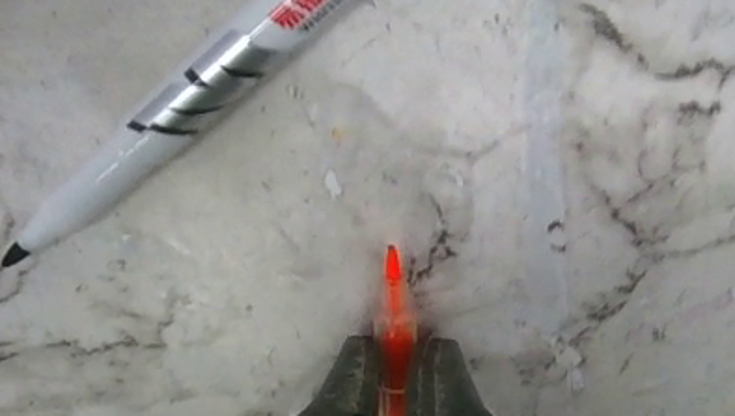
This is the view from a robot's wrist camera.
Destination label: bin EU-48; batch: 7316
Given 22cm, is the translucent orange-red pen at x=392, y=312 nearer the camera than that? Yes
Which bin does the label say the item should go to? Bin EU-48
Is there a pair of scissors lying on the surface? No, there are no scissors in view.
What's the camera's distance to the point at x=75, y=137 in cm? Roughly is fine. 15cm
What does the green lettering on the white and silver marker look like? The lettering is red, not green.
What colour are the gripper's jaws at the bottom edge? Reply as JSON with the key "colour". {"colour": "dark grey"}
